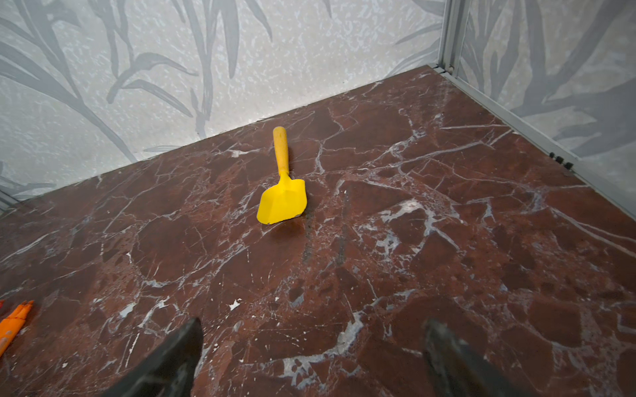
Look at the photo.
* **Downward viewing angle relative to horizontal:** 47 deg
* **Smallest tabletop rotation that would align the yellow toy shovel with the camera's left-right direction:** 89 deg
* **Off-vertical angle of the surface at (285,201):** 79 deg
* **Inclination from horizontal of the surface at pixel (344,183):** 0 deg
